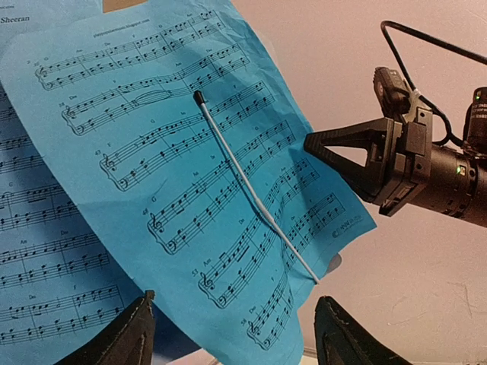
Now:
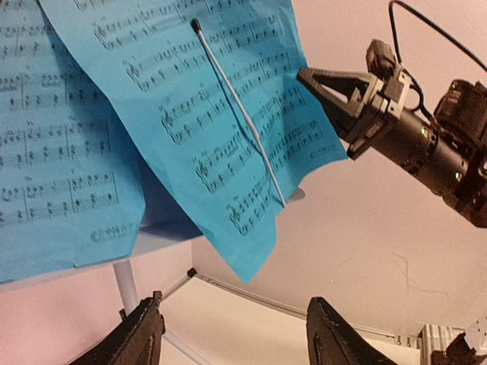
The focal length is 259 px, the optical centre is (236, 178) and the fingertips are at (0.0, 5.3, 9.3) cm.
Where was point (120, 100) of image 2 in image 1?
[92, 206]
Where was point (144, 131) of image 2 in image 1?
[127, 244]
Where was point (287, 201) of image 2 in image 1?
[320, 277]
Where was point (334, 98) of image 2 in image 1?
[350, 164]
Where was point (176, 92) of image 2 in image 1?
[164, 188]
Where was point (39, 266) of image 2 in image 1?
out of view
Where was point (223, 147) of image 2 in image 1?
[231, 251]
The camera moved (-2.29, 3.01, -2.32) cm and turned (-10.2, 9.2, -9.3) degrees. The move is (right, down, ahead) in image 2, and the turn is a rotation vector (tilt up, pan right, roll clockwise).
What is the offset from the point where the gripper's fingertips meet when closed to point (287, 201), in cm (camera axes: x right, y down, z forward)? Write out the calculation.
In image 1: (320, 277)
Lens distortion: too large to triangulate
Depth ≈ 25.7 cm
Right of the camera = (x - centre x) · depth / focal length = (287 - 236) · 25.7 / 259 = 5.1 cm
Down from the camera = (y - centre y) · depth / focal length = (201 - 178) · 25.7 / 259 = 2.3 cm
Offset = (right, down, depth) - fingertips = (5.1, 2.3, 25.7) - (0.0, 5.3, 9.3) = (5.1, -3.0, 16.4) cm
Between the fingers? no
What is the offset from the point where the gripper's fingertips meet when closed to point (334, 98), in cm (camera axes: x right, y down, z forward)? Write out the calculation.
In image 1: (350, 164)
Lens distortion: too large to triangulate
Depth ≈ 22.7 cm
Right of the camera ≈ 9.3 cm
Down from the camera ≈ -7.6 cm
Offset = (right, down, depth) - fingertips = (9.3, -7.6, 22.7) - (0.0, 5.3, 9.3) = (9.3, -12.9, 13.4) cm
Between the fingers? no
